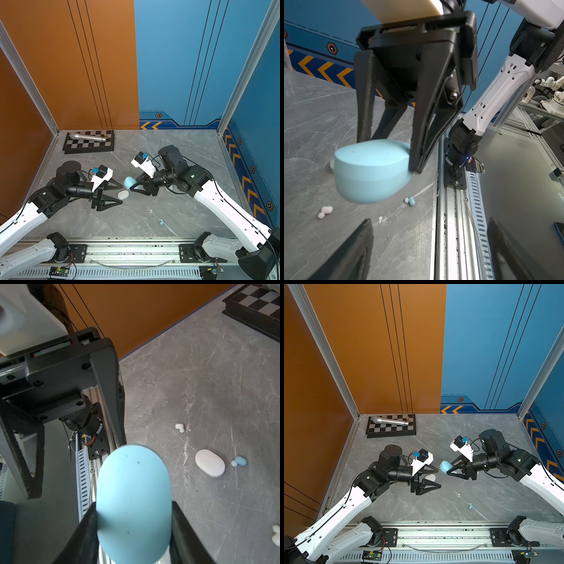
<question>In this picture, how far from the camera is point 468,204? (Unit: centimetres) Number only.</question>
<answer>44.1</answer>
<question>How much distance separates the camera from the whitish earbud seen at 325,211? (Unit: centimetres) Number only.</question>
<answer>33.7</answer>
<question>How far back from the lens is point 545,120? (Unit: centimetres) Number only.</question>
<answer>110.8</answer>
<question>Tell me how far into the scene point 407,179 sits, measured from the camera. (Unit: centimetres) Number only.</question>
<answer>10.6</answer>
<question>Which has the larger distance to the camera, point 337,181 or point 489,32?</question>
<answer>point 489,32</answer>
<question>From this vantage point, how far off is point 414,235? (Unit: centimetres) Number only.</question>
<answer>35.8</answer>
